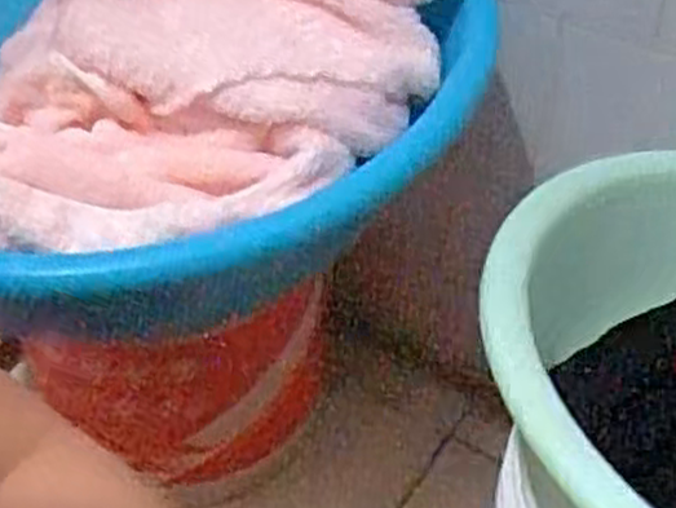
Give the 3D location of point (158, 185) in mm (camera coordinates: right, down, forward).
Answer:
(-91, -35, 506)

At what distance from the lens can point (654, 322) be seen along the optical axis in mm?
570

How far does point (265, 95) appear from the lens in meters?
0.500

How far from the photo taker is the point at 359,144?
1.702 ft

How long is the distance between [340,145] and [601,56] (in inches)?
19.33

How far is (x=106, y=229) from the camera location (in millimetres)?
497

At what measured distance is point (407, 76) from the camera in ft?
1.782

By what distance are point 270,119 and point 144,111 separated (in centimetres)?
7.4

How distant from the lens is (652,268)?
0.616 metres

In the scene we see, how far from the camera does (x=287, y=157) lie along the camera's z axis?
50.8 centimetres

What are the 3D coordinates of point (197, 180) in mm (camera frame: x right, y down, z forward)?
(-73, -38, 514)

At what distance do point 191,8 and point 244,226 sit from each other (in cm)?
15.5

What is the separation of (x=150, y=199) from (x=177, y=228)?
26 mm

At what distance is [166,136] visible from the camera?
531mm

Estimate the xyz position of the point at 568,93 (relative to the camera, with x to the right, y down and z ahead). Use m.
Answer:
(0.235, -0.163, 0.999)

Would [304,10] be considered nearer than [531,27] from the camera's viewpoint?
Yes

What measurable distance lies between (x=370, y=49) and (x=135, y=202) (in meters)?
0.156

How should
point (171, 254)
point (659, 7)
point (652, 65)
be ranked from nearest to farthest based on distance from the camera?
point (171, 254) → point (659, 7) → point (652, 65)

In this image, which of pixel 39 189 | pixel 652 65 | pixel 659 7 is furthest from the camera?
pixel 652 65

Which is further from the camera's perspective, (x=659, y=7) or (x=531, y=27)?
(x=531, y=27)

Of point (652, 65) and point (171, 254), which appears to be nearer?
point (171, 254)

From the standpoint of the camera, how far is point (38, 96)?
0.549 m

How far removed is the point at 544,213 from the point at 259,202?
195mm
